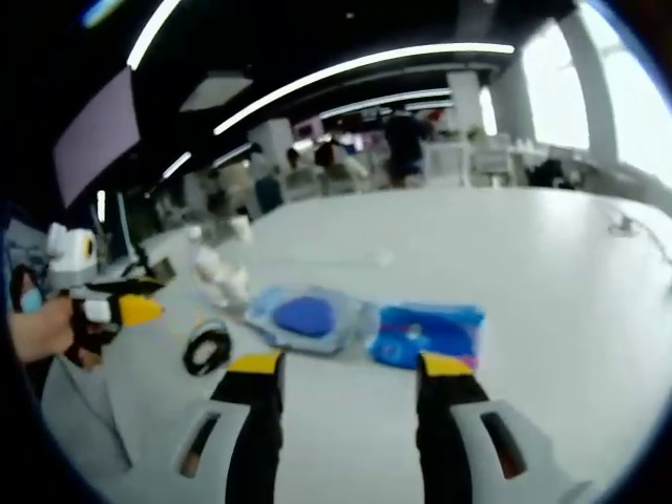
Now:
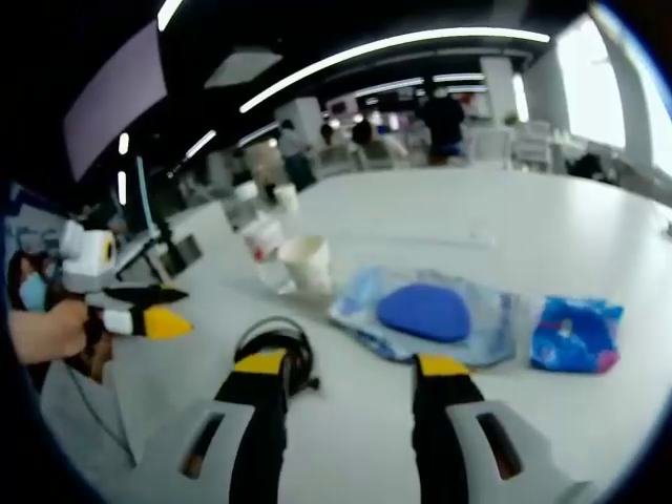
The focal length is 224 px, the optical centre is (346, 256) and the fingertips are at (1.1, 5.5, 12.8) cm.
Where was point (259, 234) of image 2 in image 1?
[203, 261]
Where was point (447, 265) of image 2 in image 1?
[341, 281]
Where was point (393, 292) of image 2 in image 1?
[286, 302]
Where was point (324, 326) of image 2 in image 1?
[242, 326]
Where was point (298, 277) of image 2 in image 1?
[227, 293]
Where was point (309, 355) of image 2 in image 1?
[226, 343]
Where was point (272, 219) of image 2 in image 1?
[212, 250]
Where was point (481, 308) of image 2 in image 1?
[345, 313]
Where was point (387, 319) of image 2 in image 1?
[278, 321]
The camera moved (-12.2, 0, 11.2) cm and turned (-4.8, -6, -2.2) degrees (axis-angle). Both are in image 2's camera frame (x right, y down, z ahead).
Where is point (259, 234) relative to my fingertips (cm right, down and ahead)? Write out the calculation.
Same point in image 1: (203, 261)
Lens distortion: too large to triangulate
Depth by eye ≈ 29.5 cm
Right of the camera ≈ -12.1 cm
Down from the camera ≈ -3.0 cm
From the fingertips = (right, down, depth) − fingertips = (-12.1, -3.0, 29.5) − (1.1, 5.5, 12.8) = (-13.2, -8.5, 16.7) cm
Between the fingers? no
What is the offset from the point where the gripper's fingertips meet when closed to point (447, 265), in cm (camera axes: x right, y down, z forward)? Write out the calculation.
Same point in image 1: (341, 281)
Lens distortion: too large to triangulate
Depth by eye ≈ 30.9 cm
Right of the camera ≈ 15.1 cm
Down from the camera ≈ 1.3 cm
From the fingertips = (right, down, depth) − fingertips = (15.1, 1.3, 30.9) − (1.1, 5.5, 12.8) = (14.0, -4.2, 18.1) cm
Between the fingers? no
